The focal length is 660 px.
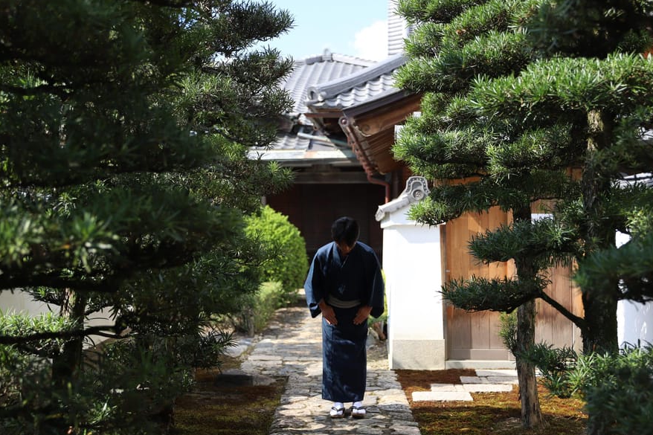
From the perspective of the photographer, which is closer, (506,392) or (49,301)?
(49,301)

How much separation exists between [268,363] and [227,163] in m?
3.84

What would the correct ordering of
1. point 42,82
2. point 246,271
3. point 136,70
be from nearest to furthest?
point 136,70
point 42,82
point 246,271

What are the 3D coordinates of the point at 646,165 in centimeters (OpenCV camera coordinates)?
(156, -25, 320)

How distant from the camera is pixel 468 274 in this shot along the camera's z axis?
27.4 feet

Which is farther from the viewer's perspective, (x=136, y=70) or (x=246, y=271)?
(x=246, y=271)

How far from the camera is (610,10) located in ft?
10.6

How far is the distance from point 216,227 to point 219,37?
4.48 m

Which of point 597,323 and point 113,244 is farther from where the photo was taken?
point 597,323

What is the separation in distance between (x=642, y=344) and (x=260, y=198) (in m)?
4.01

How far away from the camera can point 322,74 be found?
20785mm

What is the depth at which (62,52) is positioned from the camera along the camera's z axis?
2.49m

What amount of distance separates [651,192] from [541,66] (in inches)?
34.5

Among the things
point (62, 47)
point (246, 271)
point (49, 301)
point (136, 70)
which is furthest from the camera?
point (246, 271)

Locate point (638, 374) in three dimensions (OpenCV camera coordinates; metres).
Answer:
(1.31, 0.66, 2.76)

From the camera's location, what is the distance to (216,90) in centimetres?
606

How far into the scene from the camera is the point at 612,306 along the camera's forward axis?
11.9 feet

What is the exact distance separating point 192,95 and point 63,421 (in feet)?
12.2

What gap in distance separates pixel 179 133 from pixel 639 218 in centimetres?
219

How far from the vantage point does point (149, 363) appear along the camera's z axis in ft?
9.20

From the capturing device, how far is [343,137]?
12489 millimetres

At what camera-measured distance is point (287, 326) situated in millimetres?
12653

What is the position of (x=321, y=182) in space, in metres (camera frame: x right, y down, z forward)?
(-0.11, -0.80, 15.16)
